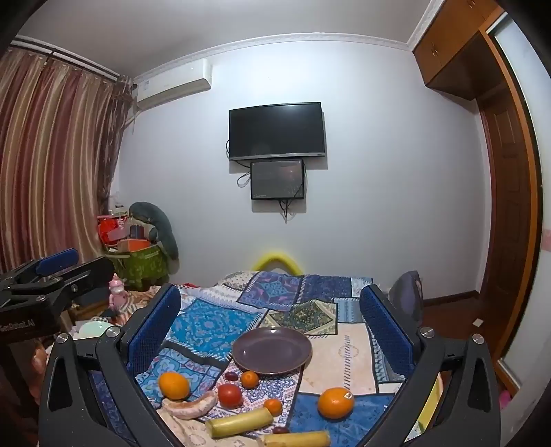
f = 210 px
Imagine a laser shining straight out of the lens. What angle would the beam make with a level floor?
8 degrees
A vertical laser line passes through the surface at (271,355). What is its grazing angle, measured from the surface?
87 degrees
